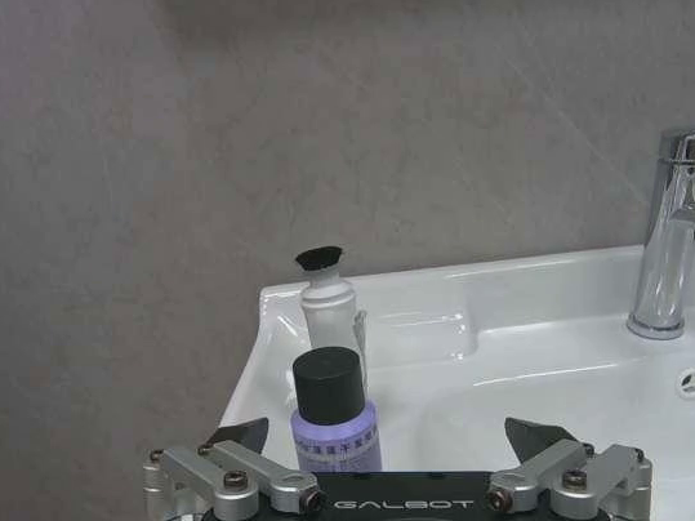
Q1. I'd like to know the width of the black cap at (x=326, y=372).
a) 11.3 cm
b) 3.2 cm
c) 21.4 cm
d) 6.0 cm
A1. b

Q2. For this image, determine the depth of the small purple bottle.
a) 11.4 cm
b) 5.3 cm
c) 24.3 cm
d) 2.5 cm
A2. c

